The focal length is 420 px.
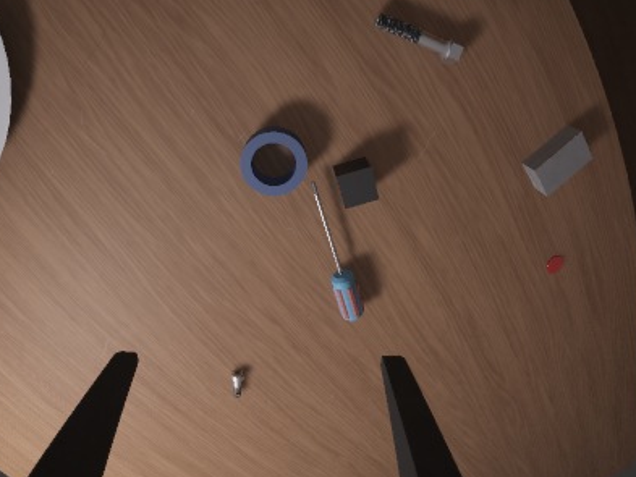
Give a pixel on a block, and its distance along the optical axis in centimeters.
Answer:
(557, 160), 29.8 centimeters

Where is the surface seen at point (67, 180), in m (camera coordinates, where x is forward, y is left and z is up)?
(0.302, 0.207, 0.048)

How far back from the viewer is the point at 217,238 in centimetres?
33.5

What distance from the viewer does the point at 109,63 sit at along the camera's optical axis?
264mm

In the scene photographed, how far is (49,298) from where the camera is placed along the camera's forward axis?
354 mm

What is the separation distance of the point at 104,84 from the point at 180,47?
6.6 cm

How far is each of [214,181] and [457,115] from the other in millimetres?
193

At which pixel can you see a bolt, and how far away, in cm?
[423, 39], 26.0 cm

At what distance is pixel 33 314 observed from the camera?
0.362m

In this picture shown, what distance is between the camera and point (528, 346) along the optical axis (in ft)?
1.373

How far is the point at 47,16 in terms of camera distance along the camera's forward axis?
241 millimetres

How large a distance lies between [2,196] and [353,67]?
1.055 feet

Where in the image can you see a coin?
(554, 264)

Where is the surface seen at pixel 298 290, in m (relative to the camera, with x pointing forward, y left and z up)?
(0.363, 0.017, -0.045)

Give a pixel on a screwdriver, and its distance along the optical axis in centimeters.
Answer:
(342,277), 34.1 centimeters

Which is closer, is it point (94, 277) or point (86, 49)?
point (86, 49)

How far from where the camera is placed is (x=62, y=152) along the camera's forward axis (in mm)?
291

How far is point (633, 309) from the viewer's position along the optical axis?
41.3 centimetres

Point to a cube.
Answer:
[356, 181]

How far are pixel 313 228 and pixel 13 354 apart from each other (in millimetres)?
382
